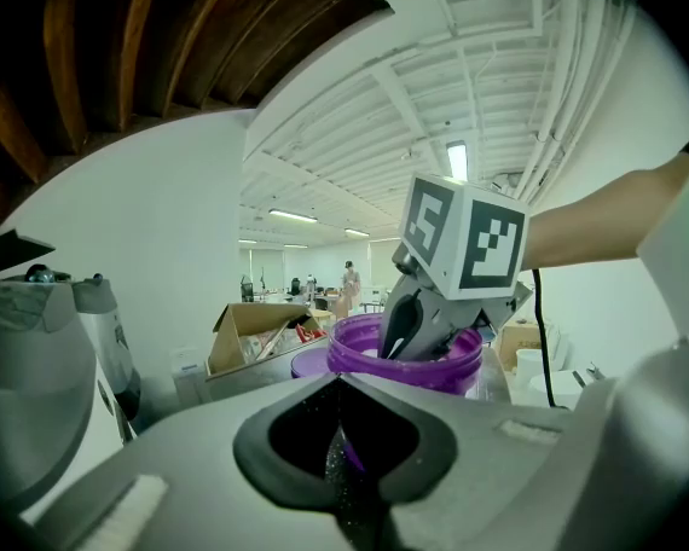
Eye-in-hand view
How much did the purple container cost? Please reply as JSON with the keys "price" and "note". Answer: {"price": null, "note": "The photo can't show what the container cost."}
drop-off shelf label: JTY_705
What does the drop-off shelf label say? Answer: JTY_705
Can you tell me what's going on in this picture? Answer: In a bright white room with a beamed ceiling, a gripper with black-and-white marker patterns on its cube reaches into a purple container, with an open cardboard box beside it and a person in the background.
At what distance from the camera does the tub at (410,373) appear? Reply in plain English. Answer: Roughly 0.11 metres.
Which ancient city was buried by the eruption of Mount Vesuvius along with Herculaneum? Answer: Pompeii
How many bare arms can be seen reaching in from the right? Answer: There is one bare arm reaching in from the right.
